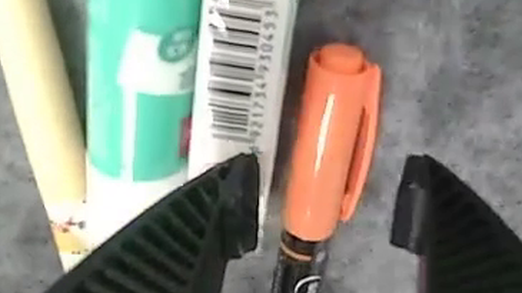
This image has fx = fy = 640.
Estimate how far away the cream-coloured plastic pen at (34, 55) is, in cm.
11.9
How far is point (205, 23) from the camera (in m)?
0.117
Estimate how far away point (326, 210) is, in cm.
13.4
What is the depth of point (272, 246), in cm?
15.4
